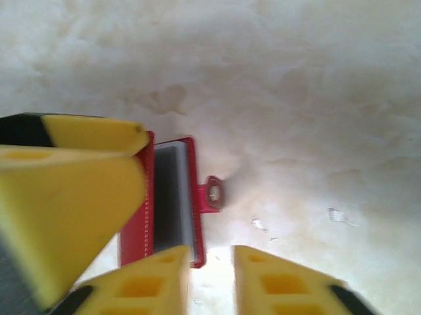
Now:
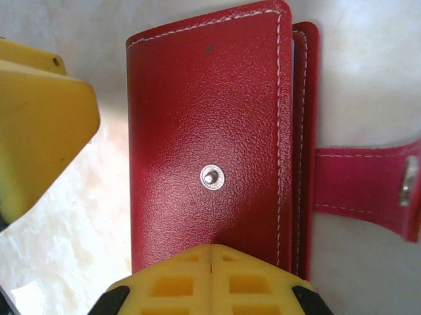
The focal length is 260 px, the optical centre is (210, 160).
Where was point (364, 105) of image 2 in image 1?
[212, 168]
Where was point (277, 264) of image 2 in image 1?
on the gripper
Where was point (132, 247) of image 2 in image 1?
[121, 244]
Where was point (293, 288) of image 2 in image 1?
on the gripper
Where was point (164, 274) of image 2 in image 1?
on the gripper
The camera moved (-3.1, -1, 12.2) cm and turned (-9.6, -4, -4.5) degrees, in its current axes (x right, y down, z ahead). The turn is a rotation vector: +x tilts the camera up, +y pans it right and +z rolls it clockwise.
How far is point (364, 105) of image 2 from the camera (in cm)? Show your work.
Match in image 1: (212, 168)
Lens distortion: small
Corrected for the turn = (212, 168) rotated by (9.6, 4, 4.5) degrees = (231, 125)
Parallax in x = 231 - 364 = -133 px
Pixels from centre = 231 - 210 = 21 px
Depth = (focal length * move right - pixels from centre * move ahead) / parallax = (260 * (-3.1) - 21 * 12.2) / (-133) = (-806 - 256.2) / (-133) = -1062.2 / (-133) = 8.0 cm
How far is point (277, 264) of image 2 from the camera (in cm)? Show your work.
Match in image 1: it moves with the camera, so can't triangulate
Depth: about 8.0 cm
